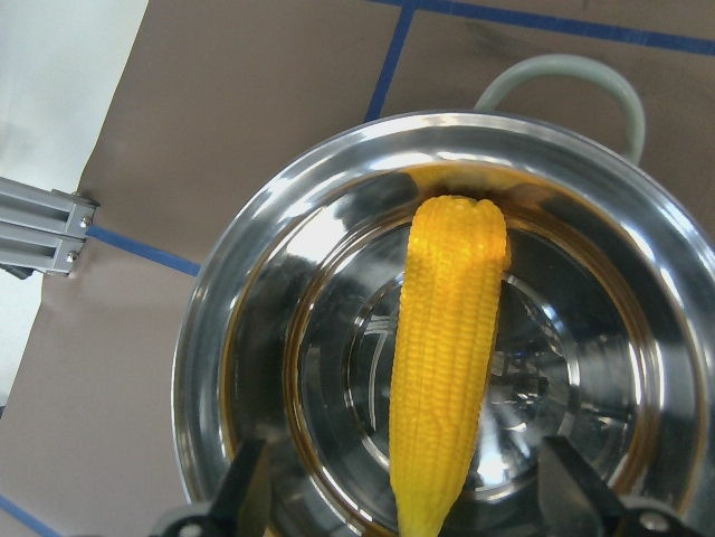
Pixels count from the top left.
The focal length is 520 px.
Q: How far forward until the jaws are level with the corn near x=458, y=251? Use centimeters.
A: about 8.6 cm
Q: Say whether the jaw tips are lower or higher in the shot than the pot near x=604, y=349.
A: lower
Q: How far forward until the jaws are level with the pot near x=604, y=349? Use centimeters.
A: about 8.8 cm
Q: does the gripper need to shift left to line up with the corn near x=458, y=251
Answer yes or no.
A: no
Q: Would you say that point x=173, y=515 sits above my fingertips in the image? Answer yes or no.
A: no
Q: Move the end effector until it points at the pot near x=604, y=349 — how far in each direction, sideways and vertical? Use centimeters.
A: 10.4 cm to the right, 1.0 cm up
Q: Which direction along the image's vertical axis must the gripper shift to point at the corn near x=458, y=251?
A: up
